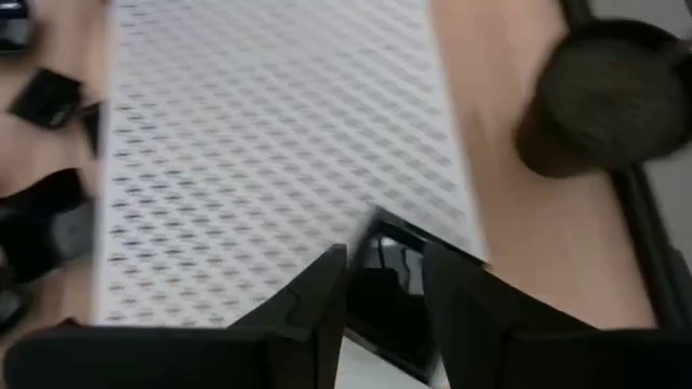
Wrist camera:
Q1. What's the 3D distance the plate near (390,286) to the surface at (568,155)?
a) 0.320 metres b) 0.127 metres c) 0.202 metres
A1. c

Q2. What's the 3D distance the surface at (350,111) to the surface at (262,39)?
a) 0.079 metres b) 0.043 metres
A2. a

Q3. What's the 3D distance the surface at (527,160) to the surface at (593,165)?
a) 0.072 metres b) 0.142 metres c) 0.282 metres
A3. a

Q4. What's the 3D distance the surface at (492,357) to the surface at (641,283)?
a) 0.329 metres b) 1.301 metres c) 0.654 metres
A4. a

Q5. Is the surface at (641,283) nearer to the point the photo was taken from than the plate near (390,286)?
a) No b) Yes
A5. a

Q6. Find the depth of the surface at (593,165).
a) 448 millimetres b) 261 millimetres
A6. b

